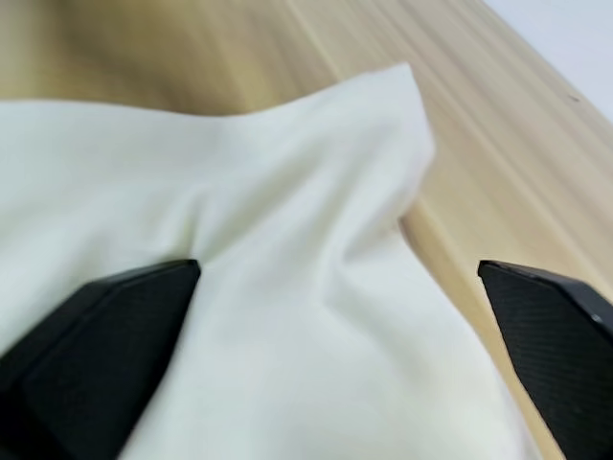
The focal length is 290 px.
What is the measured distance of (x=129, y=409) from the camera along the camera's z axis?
6.8 cm

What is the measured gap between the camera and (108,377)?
0.061m

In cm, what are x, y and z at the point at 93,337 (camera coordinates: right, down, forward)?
(-4.3, 1.8, 5.7)

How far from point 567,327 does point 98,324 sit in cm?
9.7

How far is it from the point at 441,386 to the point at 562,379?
0.159 feet

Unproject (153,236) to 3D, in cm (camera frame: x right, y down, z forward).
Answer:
(-5.0, -0.3, 9.3)

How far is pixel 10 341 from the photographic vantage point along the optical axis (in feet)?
0.243

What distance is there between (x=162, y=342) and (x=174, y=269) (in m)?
0.020

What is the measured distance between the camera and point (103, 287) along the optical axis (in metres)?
0.064

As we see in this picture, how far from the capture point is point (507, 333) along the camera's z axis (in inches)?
3.31

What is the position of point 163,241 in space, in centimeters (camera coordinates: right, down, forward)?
(-4.7, -0.2, 9.4)

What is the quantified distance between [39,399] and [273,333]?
2.02 inches

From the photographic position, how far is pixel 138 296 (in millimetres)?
70

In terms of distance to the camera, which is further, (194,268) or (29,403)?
(194,268)

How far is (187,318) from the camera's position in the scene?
85 millimetres

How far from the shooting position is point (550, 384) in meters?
0.069

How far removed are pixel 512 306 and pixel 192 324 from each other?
0.091 m

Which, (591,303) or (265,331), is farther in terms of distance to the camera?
(265,331)

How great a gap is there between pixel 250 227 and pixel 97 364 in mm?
58

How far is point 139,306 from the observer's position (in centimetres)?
7.0
